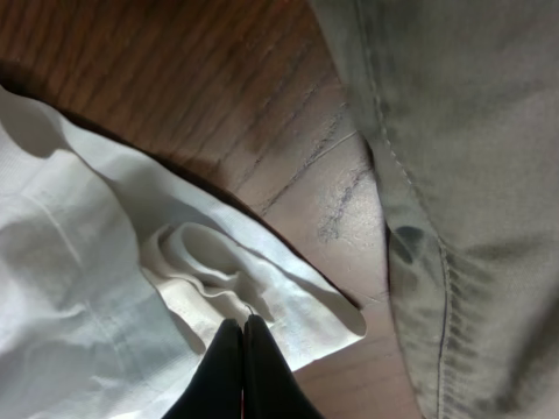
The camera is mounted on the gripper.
Prompt: Say which is more distant from the camera: pixel (55, 369) or pixel (391, 357).
Response: Pixel (391, 357).

Prompt: If I drew a straight line from pixel (391, 357) to pixel (407, 267), how long would it be?
Response: ~7.4 cm.

Prompt: Give me the depth of pixel (37, 16).
Response: ~9.8 cm.

Prompt: Which is the far one, pixel (408, 295) or pixel (153, 93)?
Response: Pixel (408, 295).

Prompt: Distance from camera to pixel (407, 267): does it exceed 6 cm? Answer yes or no.
Response: Yes.

Prompt: depth from camera for pixel (157, 109)
Response: ~11.3 cm.

